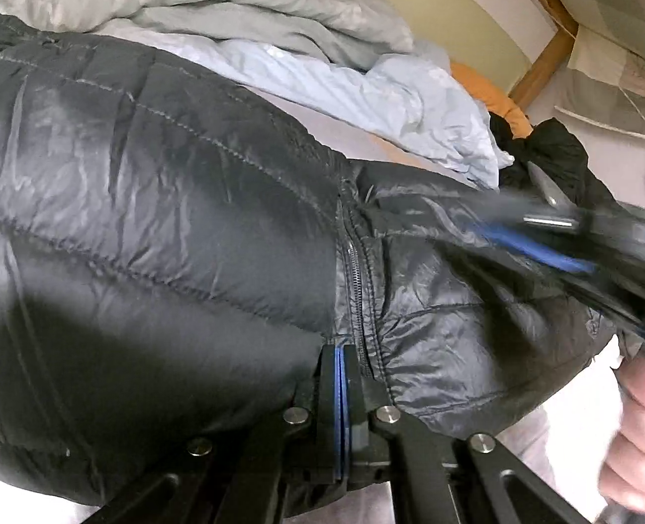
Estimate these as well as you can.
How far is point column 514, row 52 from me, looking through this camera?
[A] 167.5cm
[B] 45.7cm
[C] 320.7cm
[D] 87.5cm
[D]
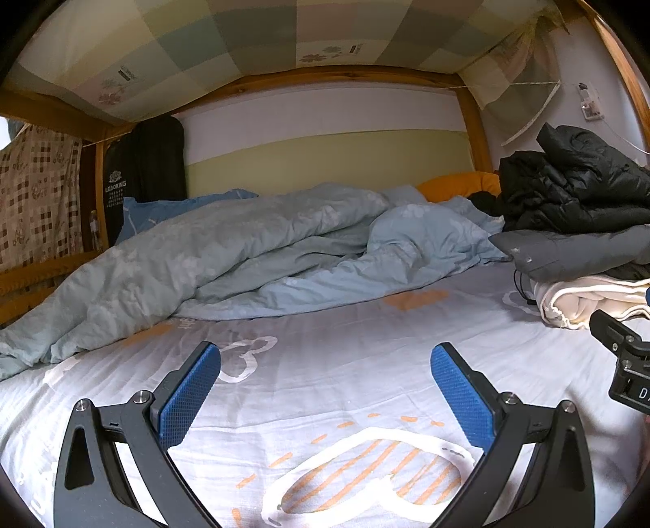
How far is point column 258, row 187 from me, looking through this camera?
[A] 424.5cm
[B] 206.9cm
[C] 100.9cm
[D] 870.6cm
[C]
